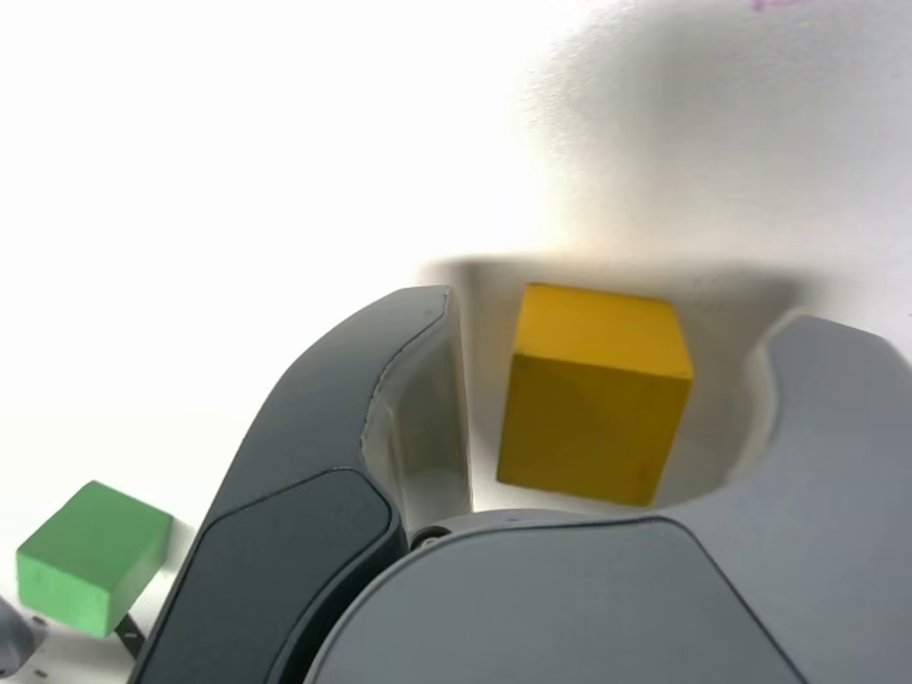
Question: Can you estimate how long the yellow cube at (603,371) is? Give it in mm. A rough figure will do.
Answer: 55

Question: I want to know how far the green cube at (90,562) is from the camera. Give it in mm. A rough figure will do.
Answer: 219

Question: I'm curious how wide the yellow cube at (603,371) is. Give it in mm. A rough figure will do.
Answer: 38

Question: Tell me if the green cube at (90,562) would slide into a 30 mm opening without touching the sides. (yes/no)
Answer: No

Question: The yellow cube at (603,371) to the green cube at (90,562), how far? Give it in mm. A rough figure will do.
Answer: 218

